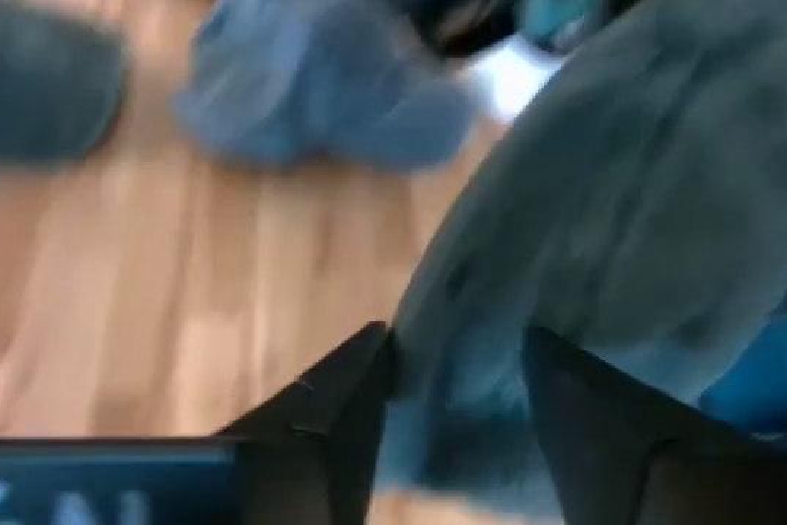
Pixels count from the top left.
Lateral shift needed to align the end effector with the grey cloth at <312, 85>? -> Left by 8.9 centimeters.
Does the hand have to go higher or lower in its camera image to point at the grey cloth at <312, 85>? -> Up.
Measure how far the hat at <40, 66> is from the gripper's fingertips. -> 35.5 centimeters.
